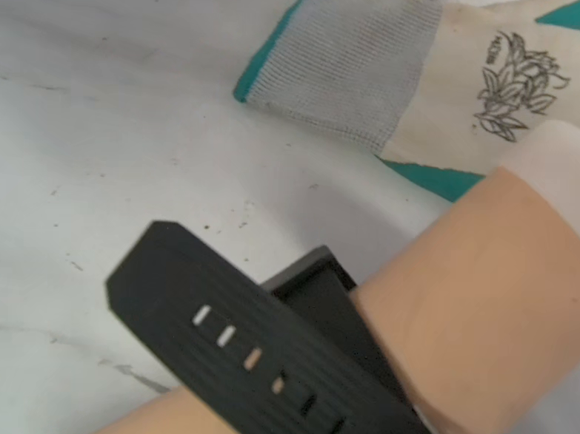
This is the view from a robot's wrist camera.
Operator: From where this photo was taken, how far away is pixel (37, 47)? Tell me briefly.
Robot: From the lens, pixel (37, 47) is about 251 mm away.
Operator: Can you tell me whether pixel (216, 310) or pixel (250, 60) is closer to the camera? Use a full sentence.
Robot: Between pixel (216, 310) and pixel (250, 60), the one more in the foreground is pixel (216, 310).
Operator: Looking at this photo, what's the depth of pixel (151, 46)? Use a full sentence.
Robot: The estimated depth of pixel (151, 46) from the camera is 242 mm.
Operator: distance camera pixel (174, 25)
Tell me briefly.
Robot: The depth of pixel (174, 25) is 246 mm.
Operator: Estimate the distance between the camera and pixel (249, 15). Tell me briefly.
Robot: The scene depth at pixel (249, 15) is 244 mm.
